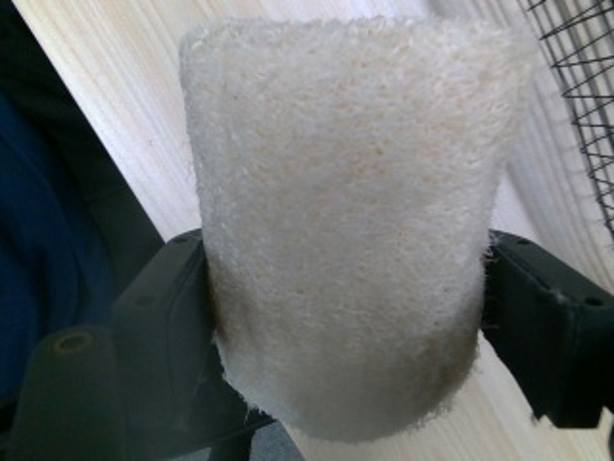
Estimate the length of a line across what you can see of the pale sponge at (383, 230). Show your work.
Real size ≈ 5.0 cm
Edges: (204, 230), (486, 230)
Apparent size = 486 - 204 = 282 px
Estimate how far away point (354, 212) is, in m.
0.06
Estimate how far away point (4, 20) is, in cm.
33.7
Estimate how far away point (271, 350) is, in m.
0.08
